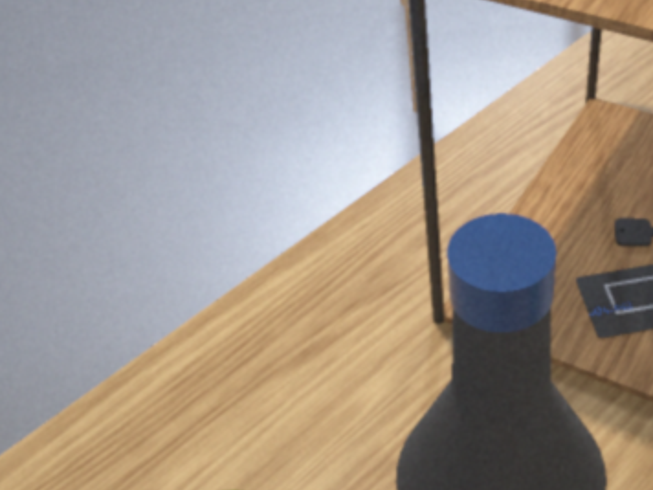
Figure out the depth difference between the spot at (131, 345) and the closer card at pixel (650, 298)
(in m)
=> It's 0.938 meters farther away.
Could you estimate how far the spot at (431, 448) is from the camera, in m?
=> Looks like 0.322 meters.
What's the additional depth of the spot at (606, 199) compared with the spot at (455, 323), in m?
=> It's 0.413 meters deeper.
Can you tell me whether the spot at (593, 200) or the spot at (66, 66) is closer to the camera?
=> It looks like the spot at (593, 200) is nearer.
Quick one: depth of the spot at (202, 344), in m?
=> 0.655 meters from the camera.
